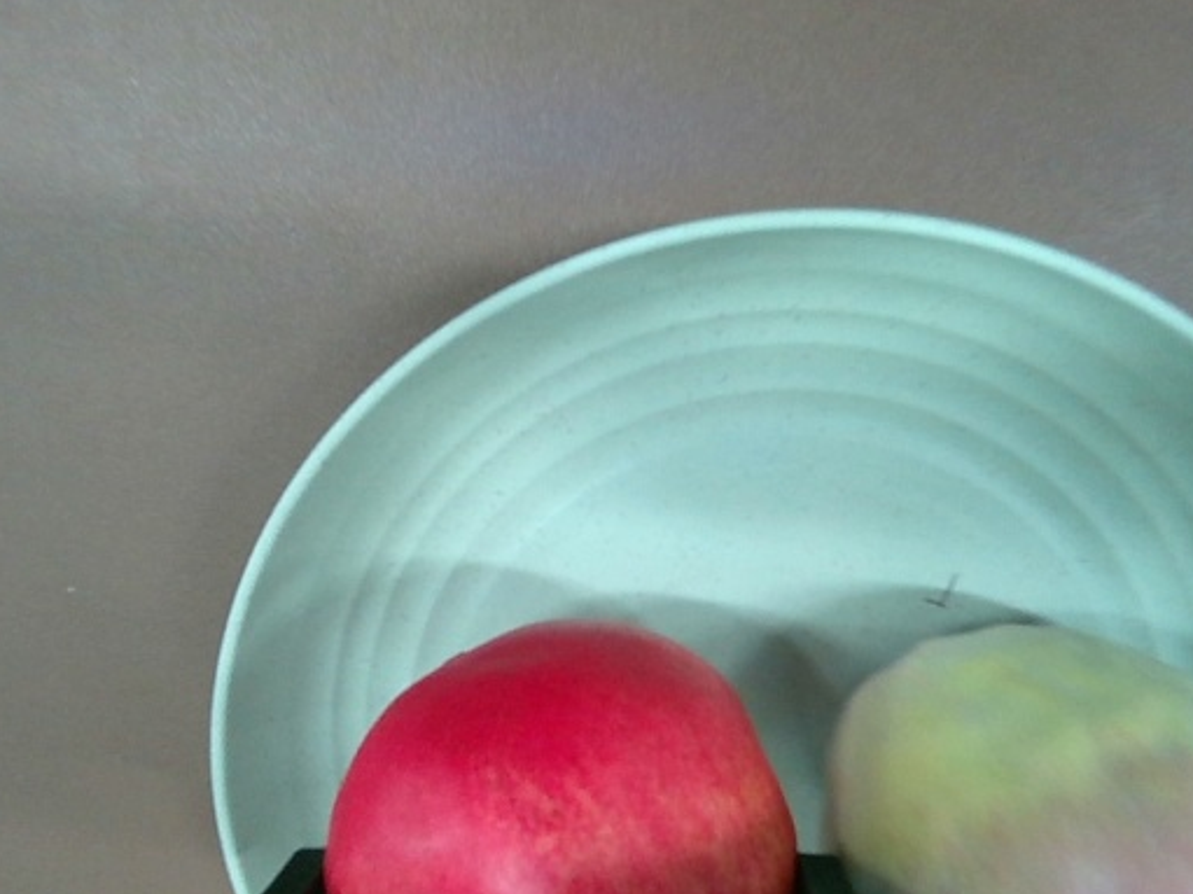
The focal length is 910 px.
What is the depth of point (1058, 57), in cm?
15.4
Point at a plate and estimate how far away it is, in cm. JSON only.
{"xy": [801, 442], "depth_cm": 17.1}
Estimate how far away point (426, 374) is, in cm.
15.2
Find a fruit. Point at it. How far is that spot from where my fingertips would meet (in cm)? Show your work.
Where the fingertips would meet: pixel (574, 885), depth ≈ 16.4 cm
Fruit: pixel (563, 832), depth ≈ 11.9 cm
Ahead = object depth - fingertip depth = 11.9 - 16.4 = -4.5 cm
Right of the fingertips ≈ 0.2 cm
Down from the fingertips ≈ -2.3 cm
Straight-line distance = √(ahead² + right² + down²) = √((-4.5)² + 0.2² + (-2.3)²) = 5.1 cm
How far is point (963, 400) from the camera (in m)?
0.163
